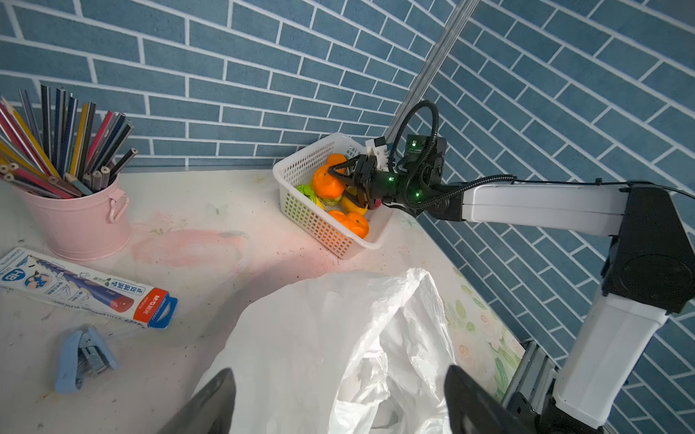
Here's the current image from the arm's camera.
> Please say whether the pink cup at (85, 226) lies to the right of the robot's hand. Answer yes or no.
No.
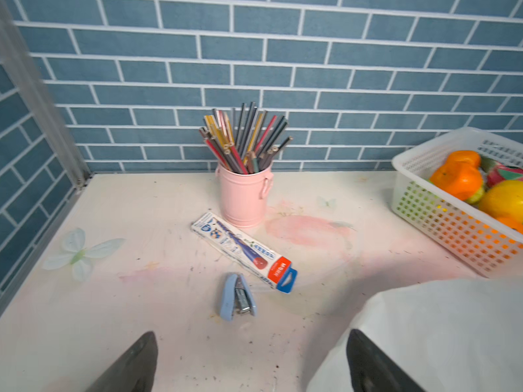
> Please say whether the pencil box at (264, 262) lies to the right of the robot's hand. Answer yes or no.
Yes.
